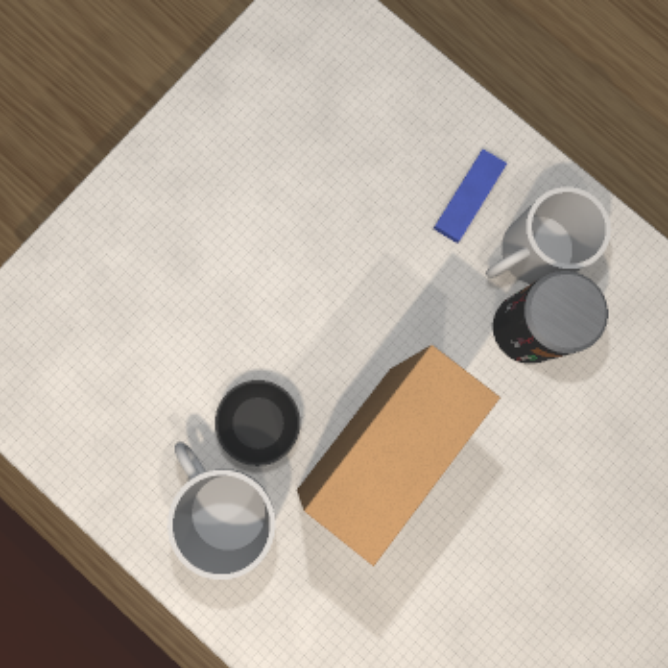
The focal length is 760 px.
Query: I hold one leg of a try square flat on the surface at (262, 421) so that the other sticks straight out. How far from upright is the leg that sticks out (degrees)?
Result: 0
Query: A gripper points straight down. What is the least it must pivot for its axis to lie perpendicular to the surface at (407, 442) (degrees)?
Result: 0
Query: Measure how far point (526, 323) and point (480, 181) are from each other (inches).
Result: 7
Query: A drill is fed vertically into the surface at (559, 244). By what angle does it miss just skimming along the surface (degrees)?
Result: 89
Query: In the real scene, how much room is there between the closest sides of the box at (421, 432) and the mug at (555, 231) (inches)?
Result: 5
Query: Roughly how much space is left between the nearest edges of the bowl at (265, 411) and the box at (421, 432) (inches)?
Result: 1
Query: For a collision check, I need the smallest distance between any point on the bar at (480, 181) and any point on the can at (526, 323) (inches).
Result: 3
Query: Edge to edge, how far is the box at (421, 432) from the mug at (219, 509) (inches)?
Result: 1
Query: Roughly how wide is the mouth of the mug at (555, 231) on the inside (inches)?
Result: 3
